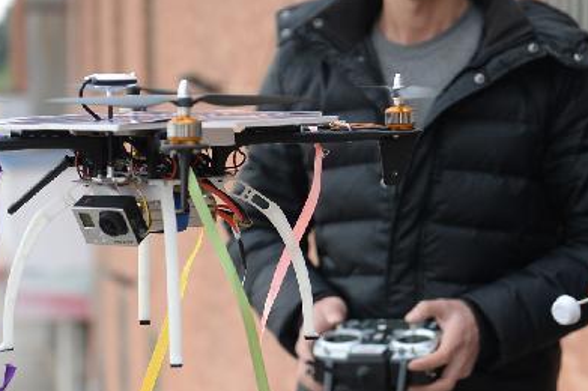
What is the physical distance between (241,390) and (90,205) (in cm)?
921

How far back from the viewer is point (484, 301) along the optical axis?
252cm

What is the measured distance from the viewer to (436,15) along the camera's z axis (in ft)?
8.70

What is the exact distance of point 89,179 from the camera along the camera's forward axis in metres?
1.78

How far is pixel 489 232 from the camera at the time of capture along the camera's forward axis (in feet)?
8.50

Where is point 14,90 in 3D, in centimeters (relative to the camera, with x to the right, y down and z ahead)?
(-719, -269, 4013)

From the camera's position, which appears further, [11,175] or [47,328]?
[47,328]

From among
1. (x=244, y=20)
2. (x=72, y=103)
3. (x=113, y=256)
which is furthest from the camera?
(x=113, y=256)

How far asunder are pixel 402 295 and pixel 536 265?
0.23 meters

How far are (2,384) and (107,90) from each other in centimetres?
49

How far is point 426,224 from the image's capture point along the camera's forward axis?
103 inches

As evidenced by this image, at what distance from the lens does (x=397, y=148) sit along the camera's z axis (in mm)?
1887

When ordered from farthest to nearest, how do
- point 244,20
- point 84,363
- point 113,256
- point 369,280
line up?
point 84,363, point 113,256, point 244,20, point 369,280

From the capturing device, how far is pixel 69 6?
2671 cm

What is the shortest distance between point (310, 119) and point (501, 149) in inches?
34.3

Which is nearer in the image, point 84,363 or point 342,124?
point 342,124

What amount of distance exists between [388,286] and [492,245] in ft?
0.62

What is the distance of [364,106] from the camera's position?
263 cm

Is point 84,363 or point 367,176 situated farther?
point 84,363

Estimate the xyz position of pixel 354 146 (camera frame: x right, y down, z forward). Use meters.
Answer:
(0.10, -0.08, 2.64)

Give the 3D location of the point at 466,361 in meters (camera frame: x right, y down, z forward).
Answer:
(0.28, 0.27, 2.49)

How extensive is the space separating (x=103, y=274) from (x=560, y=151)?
1938 cm

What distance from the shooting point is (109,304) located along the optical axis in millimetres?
20854
